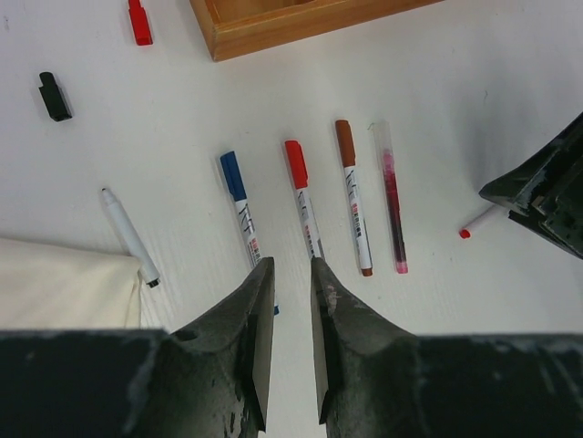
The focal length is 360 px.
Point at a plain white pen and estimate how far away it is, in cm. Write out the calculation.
Pixel: (118, 214)
Edges: (103, 188), (156, 286)
Apparent size = √((156 - 103)² + (286 - 188)²) = 111 px
Physical size ≈ 8.5 cm
Depth = focal length × physical size / apparent size = 360 × 8.5 / 111 = 27.6 cm
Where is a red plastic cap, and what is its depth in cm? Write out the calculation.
Pixel: (292, 146)
Edges: (291, 141), (302, 188)
Apparent size = √((302 - 291)² + (188 - 141)²) = 48 px
Physical size ≈ 4.1 cm
Depth = focal length × physical size / apparent size = 360 × 4.1 / 48 = 30.7 cm
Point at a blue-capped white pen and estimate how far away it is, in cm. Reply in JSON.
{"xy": [230, 164], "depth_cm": 28.8}
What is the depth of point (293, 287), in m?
0.308
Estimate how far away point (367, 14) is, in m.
0.317
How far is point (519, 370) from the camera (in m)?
0.032
